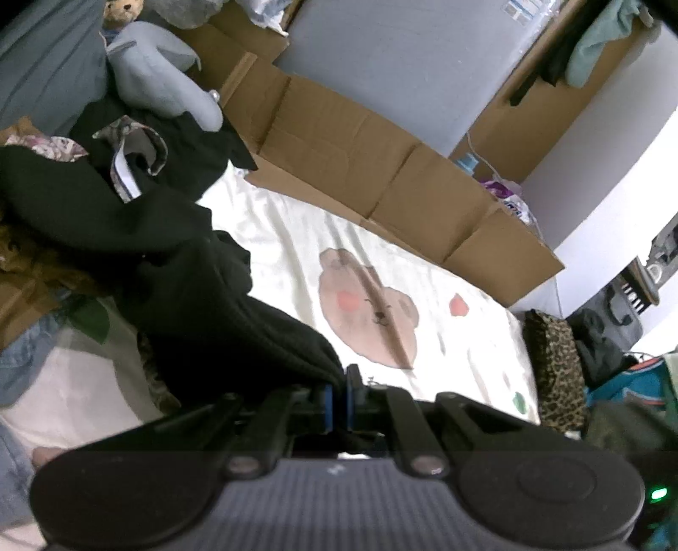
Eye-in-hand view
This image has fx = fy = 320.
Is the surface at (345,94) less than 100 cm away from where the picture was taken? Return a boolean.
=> True
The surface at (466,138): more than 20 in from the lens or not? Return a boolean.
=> True
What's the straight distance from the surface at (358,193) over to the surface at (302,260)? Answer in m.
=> 0.274 m.
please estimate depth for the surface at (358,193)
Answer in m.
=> 0.679 m.
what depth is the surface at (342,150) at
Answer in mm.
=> 622 mm.
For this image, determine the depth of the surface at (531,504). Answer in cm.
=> 4.0 cm.
